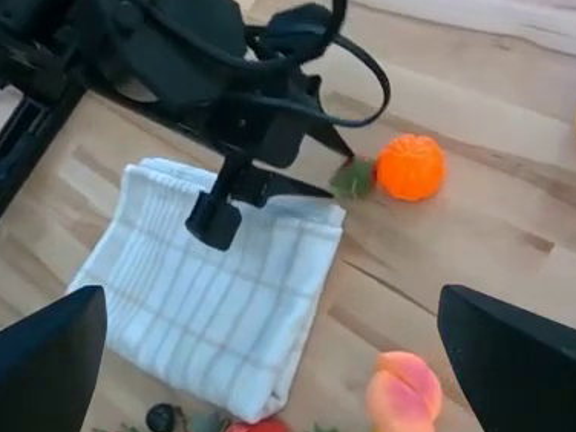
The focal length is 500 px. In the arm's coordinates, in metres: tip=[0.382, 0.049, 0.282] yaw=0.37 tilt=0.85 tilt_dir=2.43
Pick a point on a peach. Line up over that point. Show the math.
Peach: at (403, 386)
Where the gripper would land: (447, 379)
Gap right in the image ≈ -0.024 m
Gap up in the image ≈ -0.007 m
Image right, in the arm's axes = (cos(yaw), sin(yaw)) = (cos(0.37), sin(0.37)) = (0.932, 0.362)
Image up, in the arm's axes = (-sin(yaw), cos(yaw)) = (-0.362, 0.932)
Move = gap right × image right + gap up × image up = -0.024 × (0.932, 0.362) + (-0.007) × (-0.362, 0.932) = (-0.020, -0.015) m
Target = tip + move = (0.382, 0.049) + (-0.020, -0.015) = (0.362, 0.034) m
Length of the move = √((-0.020)² + (-0.015)²) = 0.025 m
Lined up before the move (within 0.02 m)? 0.025 ≥ 0.02, so no
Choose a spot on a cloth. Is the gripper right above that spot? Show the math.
Cloth: at (209, 308)
Where the gripper would land: (447, 379)
Gap right in the image ≈ -0.177 m
Gap up in the image ≈ 0.059 m
Image right, in the arm's axes = (cos(yaw), sin(yaw)) = (cos(0.37), sin(0.37)) = (0.932, 0.362)
Image up, in the arm's axes = (-sin(yaw), cos(yaw)) = (-0.362, 0.932)
Move = gap right × image right + gap up × image up = -0.177 × (0.932, 0.362) + 0.059 × (-0.362, 0.932) = (-0.186, -0.009) m
Target = tip + move = (0.382, 0.049) + (-0.186, -0.009) = (0.196, 0.040) m
Length of the move = √((-0.186)² + (-0.009)²) = 0.186 m
Lined up (within 0.02 m)? 0.186 ≥ 0.02, so no
